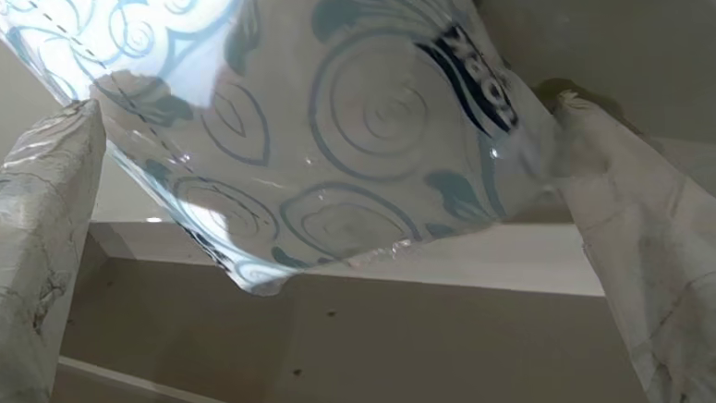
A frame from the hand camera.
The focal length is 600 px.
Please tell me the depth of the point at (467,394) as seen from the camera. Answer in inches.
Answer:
Estimated at 17.6 in.
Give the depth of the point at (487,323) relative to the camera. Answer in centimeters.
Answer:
Its depth is about 48.2 cm.
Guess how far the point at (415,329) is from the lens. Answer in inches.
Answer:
It's about 19.8 in away.
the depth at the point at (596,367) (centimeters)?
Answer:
The point at (596,367) sits about 42.4 cm away.
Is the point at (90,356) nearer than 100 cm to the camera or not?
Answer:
yes
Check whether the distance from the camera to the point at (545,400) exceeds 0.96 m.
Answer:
no
